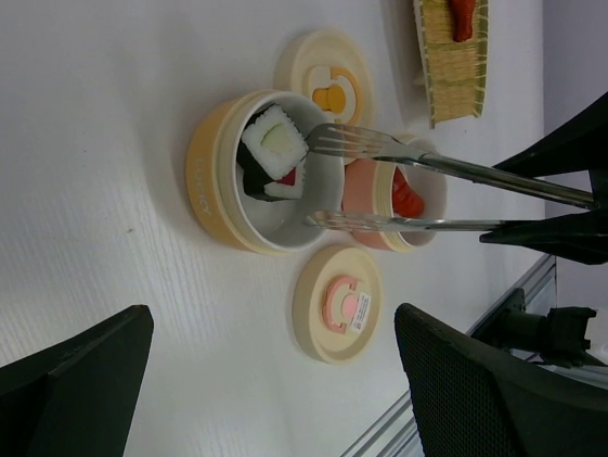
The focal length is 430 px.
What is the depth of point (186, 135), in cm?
29.5
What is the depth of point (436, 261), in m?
0.554
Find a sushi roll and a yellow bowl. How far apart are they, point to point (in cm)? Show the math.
Sushi roll: pixel (272, 151), depth ≈ 28.7 cm
Yellow bowl: pixel (235, 217), depth ≈ 27.2 cm
Gap in the image plane ≈ 5.2 cm
Depth gap = 28.7 − 27.2 = 1.5 cm
Total distance = √(gap in the image plane² + depth gap²) = √(5.2² + 1.5²) = 5.4 cm
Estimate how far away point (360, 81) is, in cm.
38.9
